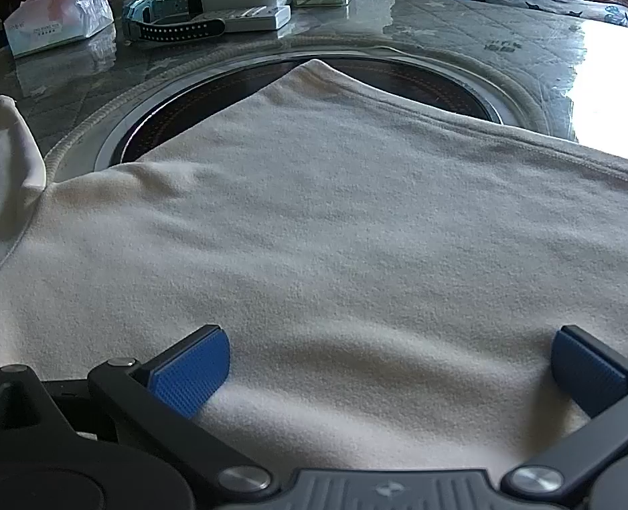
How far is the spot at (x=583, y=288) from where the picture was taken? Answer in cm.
Roughly 16.2 cm from the viewpoint.

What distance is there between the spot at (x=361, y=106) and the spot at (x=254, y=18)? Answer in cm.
About 20.8 cm, straight-line.

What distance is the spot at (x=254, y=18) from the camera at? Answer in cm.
Looks like 43.3 cm.

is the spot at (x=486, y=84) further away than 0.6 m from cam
nope

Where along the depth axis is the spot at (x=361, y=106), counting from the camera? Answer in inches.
The spot at (x=361, y=106) sits about 11.7 in away.

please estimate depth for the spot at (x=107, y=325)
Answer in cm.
About 17.7 cm.

